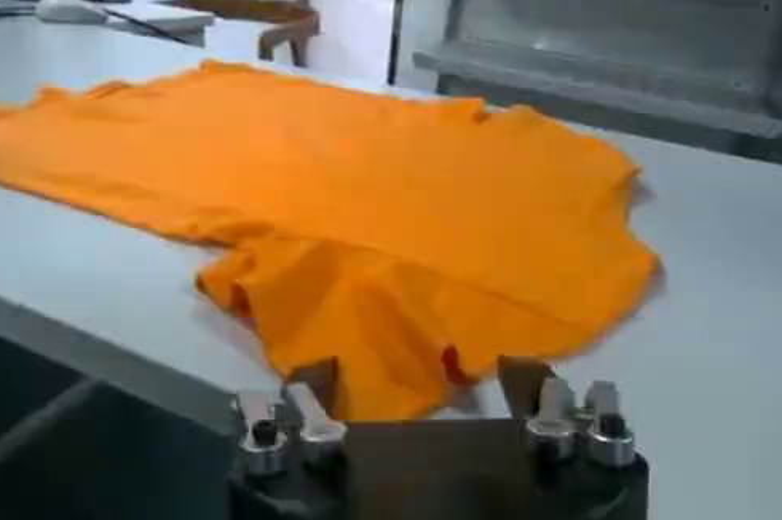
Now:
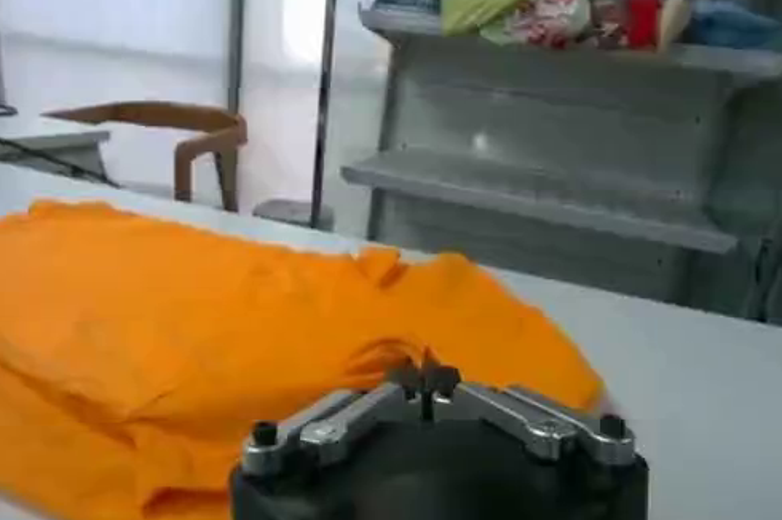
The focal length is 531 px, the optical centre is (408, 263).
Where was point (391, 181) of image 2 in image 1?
[457, 66]
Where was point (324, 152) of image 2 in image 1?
[399, 38]
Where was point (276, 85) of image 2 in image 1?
out of view
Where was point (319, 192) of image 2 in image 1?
[394, 74]
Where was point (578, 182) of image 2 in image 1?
[639, 72]
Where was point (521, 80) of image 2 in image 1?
out of view
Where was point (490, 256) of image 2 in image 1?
hidden
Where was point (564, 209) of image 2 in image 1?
[622, 95]
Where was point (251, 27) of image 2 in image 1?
out of view
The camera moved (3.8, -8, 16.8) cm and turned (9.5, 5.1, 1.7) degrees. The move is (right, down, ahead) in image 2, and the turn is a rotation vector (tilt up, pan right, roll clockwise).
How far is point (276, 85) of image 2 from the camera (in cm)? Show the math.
In image 1: out of view, so can't triangulate
Depth ≈ 193.9 cm
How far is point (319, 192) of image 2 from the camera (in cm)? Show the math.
In image 1: (394, 74)
Lens distortion: small
Corrected for the turn = (394, 74) rotated by (-9.5, -5.1, -1.7) degrees = (344, 169)
Parallax in x = 344 - 319 = 25 px
Pixels from centre = 344 - 408 = -64 px
Depth = (focal length * move right - pixels from centre * move ahead) / parallax = (531 * 3.8 - (-64) * 16.8) / 25 = (2017.8 - (-1075.2)) / 25 = 3093 / 25 = 123.7 cm
